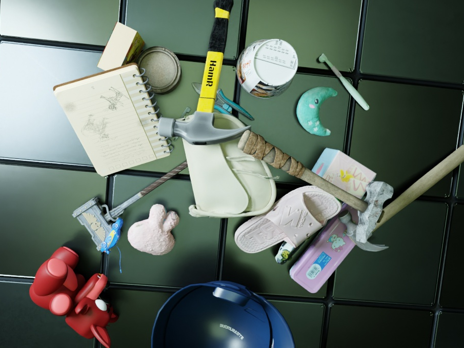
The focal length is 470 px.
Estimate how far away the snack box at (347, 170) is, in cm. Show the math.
Edge pixels: (319, 156), (366, 186)
Actual span across the line of sight ≈ 11.6 cm
Apparent span = √((366 − 319)² + (186 − 156)²) = 56 px
Distance from the camera = focal length × actual span ÷ apparent span = 470 × 11.6 ÷ 56 = 97.4 cm
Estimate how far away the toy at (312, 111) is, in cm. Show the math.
Edge pixels: (317, 86), (317, 135)
Actual span across the line of sight ≈ 10.4 cm
Apparent span = 135 − 86 = 49 px
Distance from the camera = focal length × actual span ÷ apparent span = 470 × 10.4 ÷ 49 = 99.8 cm
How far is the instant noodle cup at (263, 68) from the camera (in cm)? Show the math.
Edge pixels: (236, 68), (297, 68)
Actual span across the line of sight ≈ 12.2 cm
Apparent span = 297 − 236 = 61 px
Distance from the camera = focal length × actual span ÷ apparent span = 470 × 12.2 ÷ 61 = 94.0 cm
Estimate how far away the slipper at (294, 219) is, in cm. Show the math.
Edge pixels: (244, 252), (329, 193)
Actual span across the line of sight ≈ 21.0 cm
Apparent span = √((329 − 244)² + (252 − 193)²) = 103 px
Distance from the camera = focal length × actual span ÷ apparent span = 470 × 21.0 ÷ 103 = 95.8 cm
